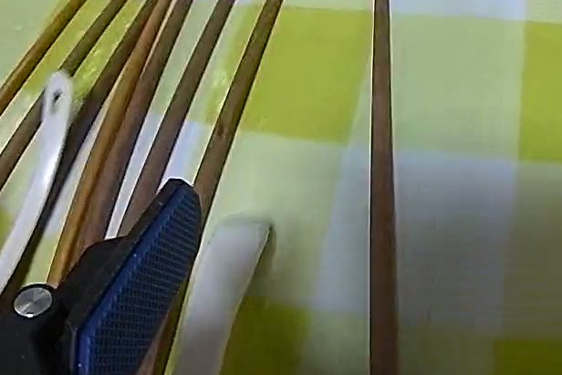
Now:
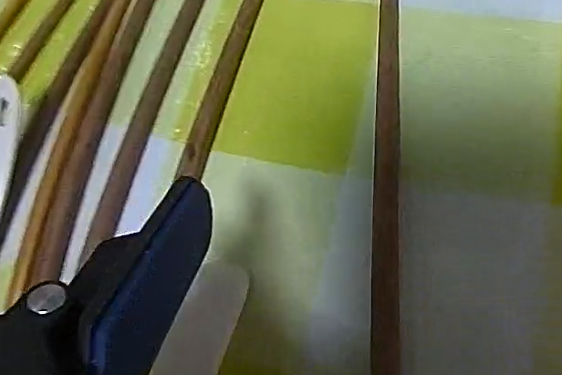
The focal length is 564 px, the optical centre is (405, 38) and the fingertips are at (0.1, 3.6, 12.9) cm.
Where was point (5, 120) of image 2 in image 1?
[56, 110]
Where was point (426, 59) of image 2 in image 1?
[414, 54]
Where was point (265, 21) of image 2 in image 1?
[279, 29]
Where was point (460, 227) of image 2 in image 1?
[444, 188]
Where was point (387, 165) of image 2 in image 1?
[382, 144]
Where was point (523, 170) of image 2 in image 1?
[498, 139]
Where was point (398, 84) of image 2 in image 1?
[390, 75]
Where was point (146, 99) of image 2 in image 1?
[180, 93]
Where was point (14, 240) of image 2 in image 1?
[60, 215]
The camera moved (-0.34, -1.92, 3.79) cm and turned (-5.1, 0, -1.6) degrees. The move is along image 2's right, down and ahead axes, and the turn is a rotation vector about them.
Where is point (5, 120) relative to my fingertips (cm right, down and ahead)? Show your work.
Match in image 1: (56, 110)
Lens distortion: too large to triangulate
Depth by eye ≈ 15.3 cm
Right of the camera ≈ -13.4 cm
Down from the camera ≈ 2.8 cm
Offset = (right, down, depth) − fingertips = (-13.4, 2.8, 15.3) − (0.1, 3.6, 12.9) = (-13.5, -0.8, 2.4) cm
If I closed now, would that point be between the fingertips? no
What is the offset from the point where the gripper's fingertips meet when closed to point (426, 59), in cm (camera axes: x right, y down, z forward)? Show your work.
Match in image 1: (414, 54)
Lens distortion: small
Corrected for the turn = (414, 54) rotated by (5.1, 0, 1.6) degrees = (414, 4)
Parallax in y = 4 − 59 = -55 px
Pixels from centre = 4 − 38 = -34 px
Depth = (focal length × move down − pixels from centre × move ahead) / parallax = (564 × (-1.92) − (-34) × 3.79) / (-55) = (-1082.88 − (-128.86)) / (-55) = -954.02 / (-55) = 17.3 cm
Right of the camera = (x − centre x) × depth / focal length = (426 − 405) × 17.3 / 564 = 0.6 cm
Down from the camera = (y − centre y) × depth / focal length = (59 − 38) × 17.3 / 564 = 0.6 cm
Offset = (right, down, depth) − fingertips = (0.6, 0.6, 17.3) − (0.1, 3.6, 12.9) = (0.5, -3.0, 4.4) cm
If I closed now, would that point be between the fingertips? no
